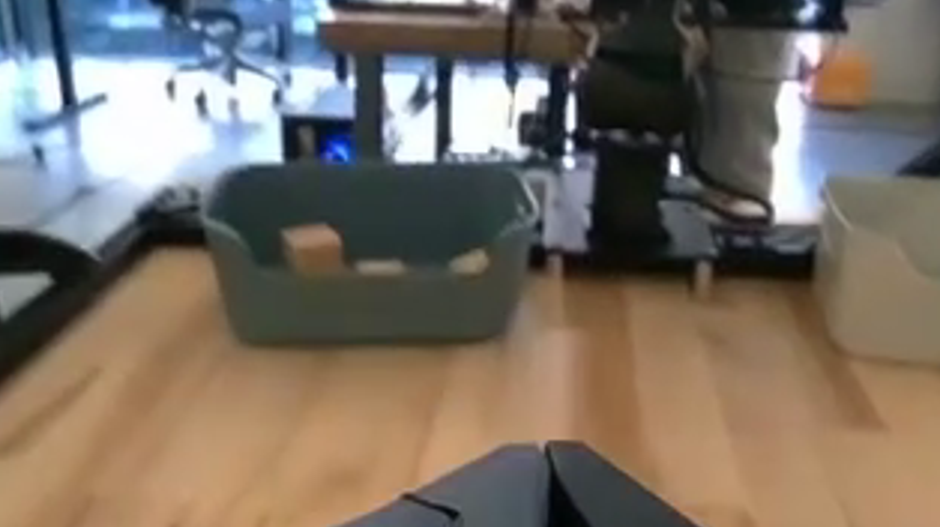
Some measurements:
The dark teal bin has a width of 7 inches.
The camera is separated from the dark teal bin by 27 inches.
